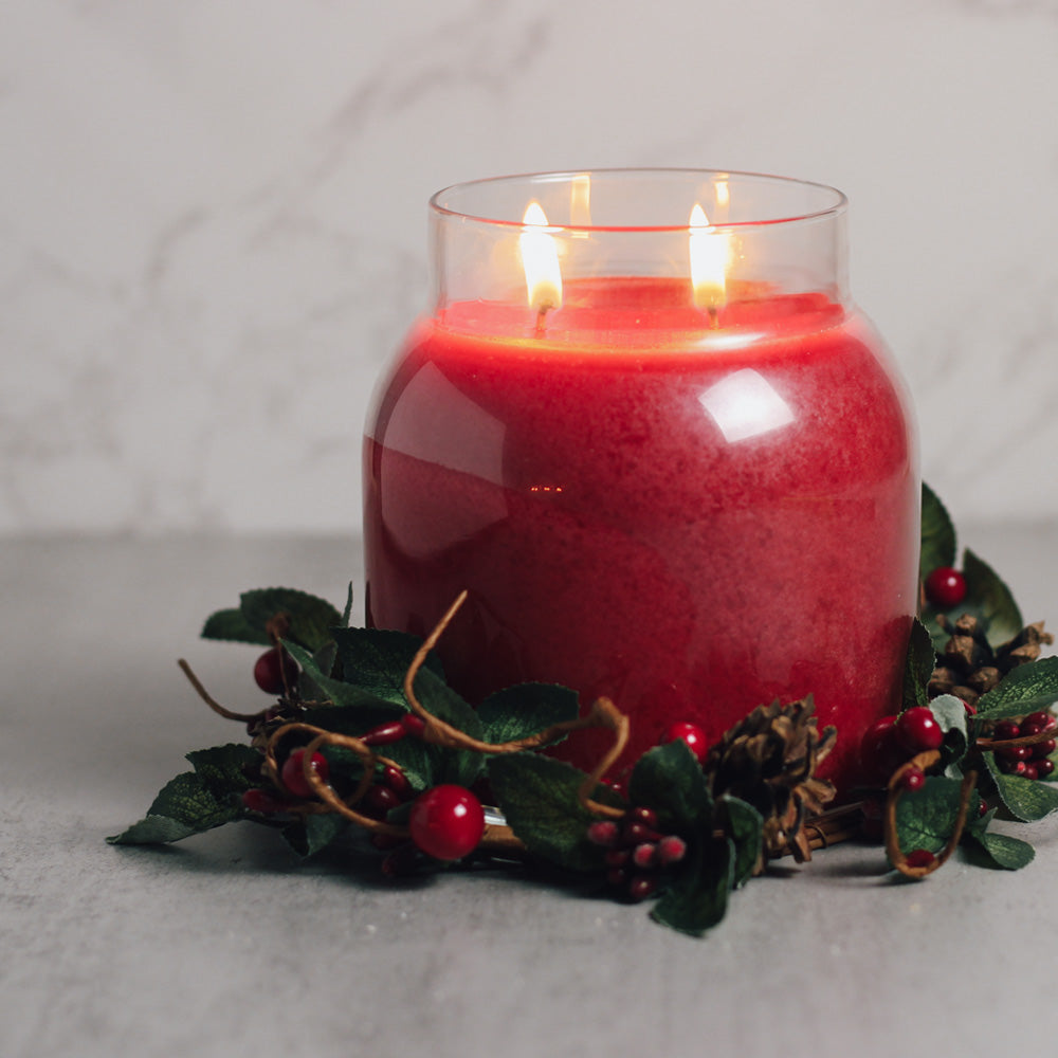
How wide must the gripper open to fit around the green leaf at (547, 807) in metres? Number only.
0.020

Tell me if the candle at (652, 469) would slide into a 0.1 meters opening without touching the sides.
No

I'm wondering whether the pine cone at (774, 771) is less wide than 0.049 meters.
Yes

Between the green leaf at (547, 807) and the jar rim, which is nearer the lens?
green leaf

How long do you think the jar rim is in metres? Number only.
0.108

